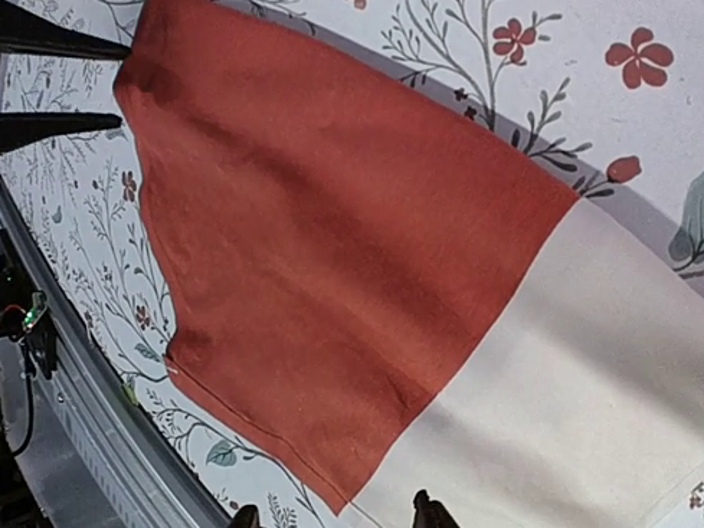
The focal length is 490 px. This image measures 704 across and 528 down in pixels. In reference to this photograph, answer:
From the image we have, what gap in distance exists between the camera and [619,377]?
11.5 centimetres

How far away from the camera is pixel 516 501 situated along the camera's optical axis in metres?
0.135

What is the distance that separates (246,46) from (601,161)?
5.38 inches

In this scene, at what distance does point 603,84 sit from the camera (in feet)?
0.363

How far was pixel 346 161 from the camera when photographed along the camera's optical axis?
15.6 cm

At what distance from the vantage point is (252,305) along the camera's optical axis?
7.86 inches

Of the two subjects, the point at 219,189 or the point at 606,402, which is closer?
the point at 606,402

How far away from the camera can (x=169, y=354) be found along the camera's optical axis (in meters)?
0.236

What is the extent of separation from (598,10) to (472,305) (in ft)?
0.295

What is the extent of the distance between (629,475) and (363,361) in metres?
0.095

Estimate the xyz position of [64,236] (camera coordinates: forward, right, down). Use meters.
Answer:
(0.340, -0.226, -0.022)

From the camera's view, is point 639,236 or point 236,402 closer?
point 639,236

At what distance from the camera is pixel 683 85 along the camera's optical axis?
0.098m

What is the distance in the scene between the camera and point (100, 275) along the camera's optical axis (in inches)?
11.92

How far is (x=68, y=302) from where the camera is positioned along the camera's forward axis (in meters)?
0.376

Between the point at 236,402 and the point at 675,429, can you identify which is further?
the point at 236,402

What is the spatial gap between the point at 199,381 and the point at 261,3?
173mm

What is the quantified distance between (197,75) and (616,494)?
0.732 feet

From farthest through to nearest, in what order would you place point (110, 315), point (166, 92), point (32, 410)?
point (32, 410) > point (110, 315) > point (166, 92)

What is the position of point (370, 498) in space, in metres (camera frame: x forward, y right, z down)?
(0.169, 0.007, 0.087)

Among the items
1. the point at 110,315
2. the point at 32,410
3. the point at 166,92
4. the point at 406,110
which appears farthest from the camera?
the point at 32,410

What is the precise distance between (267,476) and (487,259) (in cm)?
15.7

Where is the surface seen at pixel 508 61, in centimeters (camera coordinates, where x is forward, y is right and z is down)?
(12.5, 4.4, -5.7)
